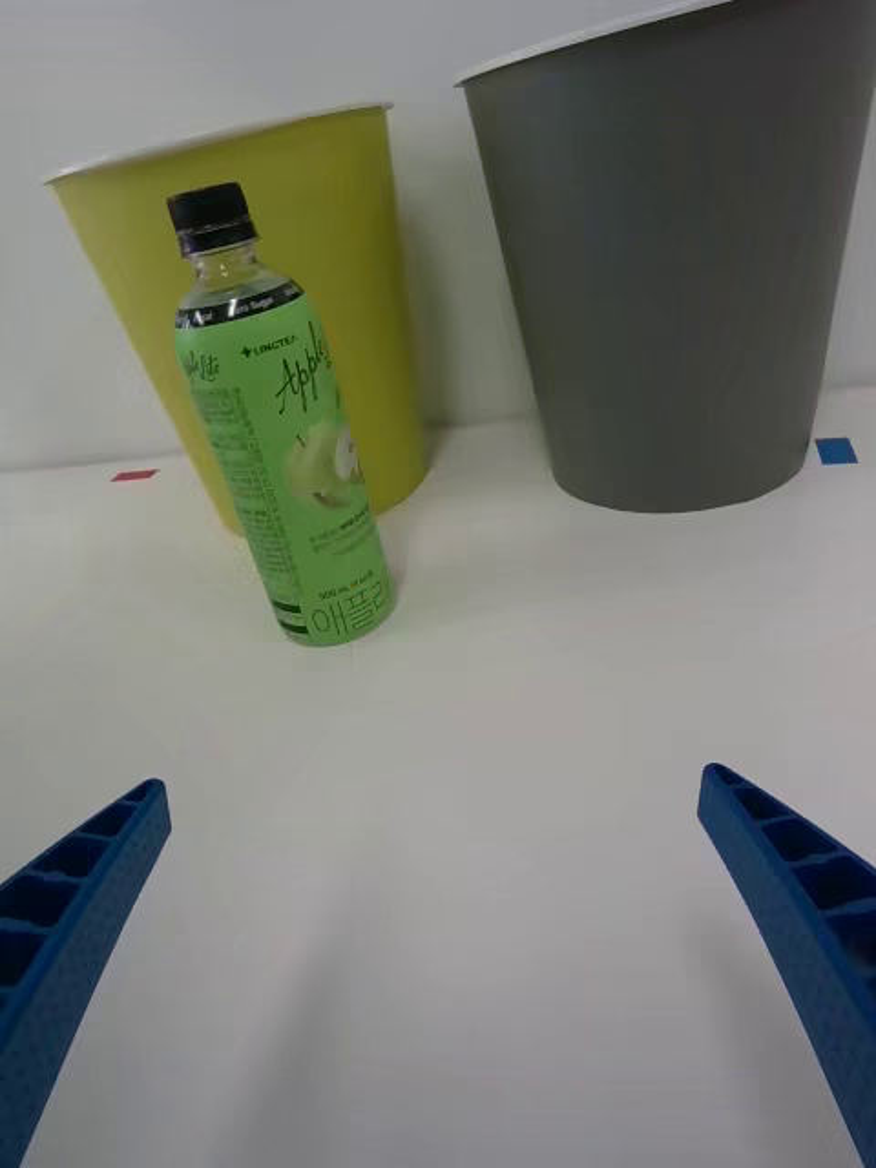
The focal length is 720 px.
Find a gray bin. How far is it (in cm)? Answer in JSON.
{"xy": [674, 245], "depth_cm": 32.4}
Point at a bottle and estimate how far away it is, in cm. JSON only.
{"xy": [260, 371], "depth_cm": 28.6}
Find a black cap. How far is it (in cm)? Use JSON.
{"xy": [208, 216], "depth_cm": 27.3}
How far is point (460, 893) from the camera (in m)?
0.231
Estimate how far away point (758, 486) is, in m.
0.399
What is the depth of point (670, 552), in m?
0.374
